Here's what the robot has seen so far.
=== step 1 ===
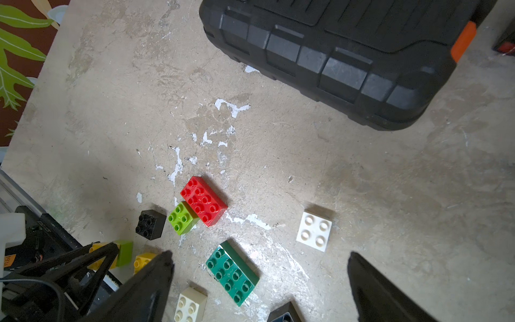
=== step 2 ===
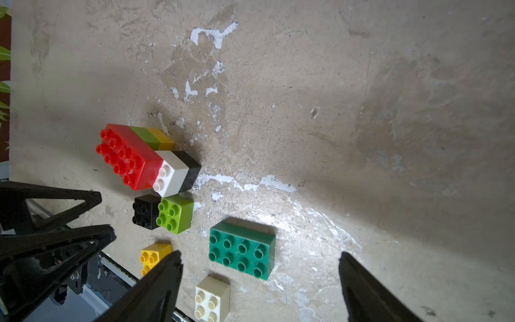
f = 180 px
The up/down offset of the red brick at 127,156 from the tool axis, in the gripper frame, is 1.6 cm up.
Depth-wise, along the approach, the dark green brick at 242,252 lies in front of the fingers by 5.0 cm.
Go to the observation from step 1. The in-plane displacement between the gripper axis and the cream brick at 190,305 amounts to 8.5 cm left and 17.2 cm down.
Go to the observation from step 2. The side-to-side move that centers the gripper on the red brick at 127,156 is 12.0 cm left.
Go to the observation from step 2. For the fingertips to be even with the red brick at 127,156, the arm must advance 8.7 cm.
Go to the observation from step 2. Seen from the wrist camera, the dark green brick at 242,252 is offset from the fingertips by 1.4 cm left.
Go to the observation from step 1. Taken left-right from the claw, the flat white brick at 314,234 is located 6.4 cm right.
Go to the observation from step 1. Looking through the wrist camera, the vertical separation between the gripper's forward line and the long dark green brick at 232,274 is 12.6 cm down.
